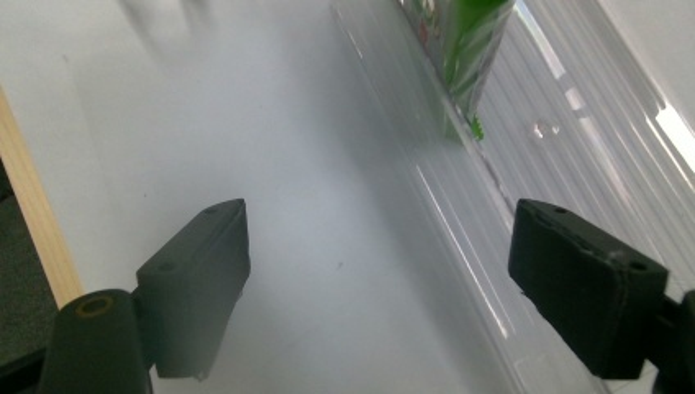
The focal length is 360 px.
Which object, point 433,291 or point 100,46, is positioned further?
point 100,46

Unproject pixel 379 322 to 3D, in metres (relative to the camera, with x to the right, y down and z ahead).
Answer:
(0.016, 0.062, 0.175)

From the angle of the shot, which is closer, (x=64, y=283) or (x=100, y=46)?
(x=64, y=283)

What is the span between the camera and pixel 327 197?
7.32 inches

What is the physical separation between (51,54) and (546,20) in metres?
0.286

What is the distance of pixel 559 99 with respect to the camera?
19.8 cm

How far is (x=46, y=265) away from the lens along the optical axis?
181 millimetres

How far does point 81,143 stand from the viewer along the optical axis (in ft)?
0.628

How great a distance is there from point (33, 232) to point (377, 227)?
0.586 ft

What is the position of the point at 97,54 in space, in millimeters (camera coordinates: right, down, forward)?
(-142, -80, 201)

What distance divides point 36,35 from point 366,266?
0.228 m

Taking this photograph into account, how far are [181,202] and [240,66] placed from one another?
0.082m

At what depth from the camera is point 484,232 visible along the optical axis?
182 millimetres

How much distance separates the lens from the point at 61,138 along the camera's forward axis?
0.192m

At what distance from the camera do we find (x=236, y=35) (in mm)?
204

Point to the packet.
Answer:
[459,50]

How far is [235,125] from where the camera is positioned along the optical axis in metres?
0.193
